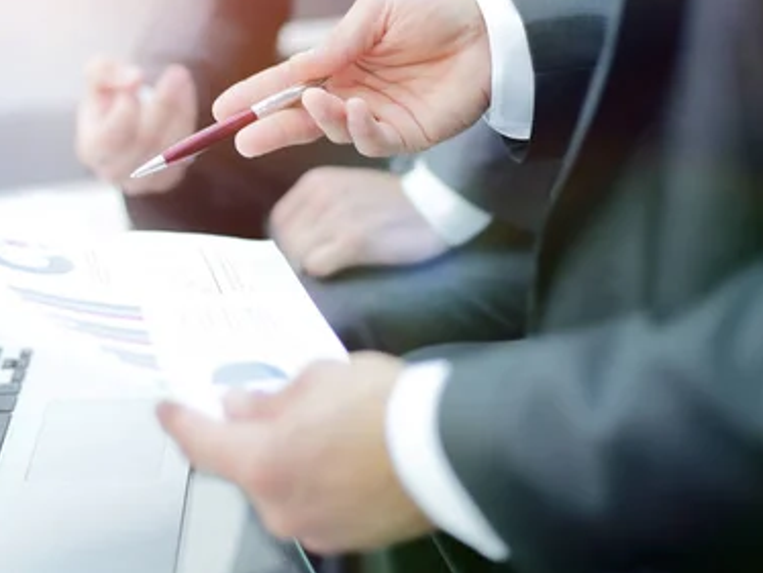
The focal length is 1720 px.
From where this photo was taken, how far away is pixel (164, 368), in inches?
Depth: 32.2 inches.
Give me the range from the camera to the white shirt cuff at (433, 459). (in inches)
Its depth is about 30.6 inches.
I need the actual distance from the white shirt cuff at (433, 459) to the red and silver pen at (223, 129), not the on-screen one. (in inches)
I get 10.9 inches.
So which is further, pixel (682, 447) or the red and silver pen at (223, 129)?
The more distant is the red and silver pen at (223, 129).
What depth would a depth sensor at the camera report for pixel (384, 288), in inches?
Somewhere near 47.6 inches.
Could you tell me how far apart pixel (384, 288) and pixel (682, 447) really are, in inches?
18.8 inches
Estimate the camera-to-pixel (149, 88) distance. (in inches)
49.5 inches.
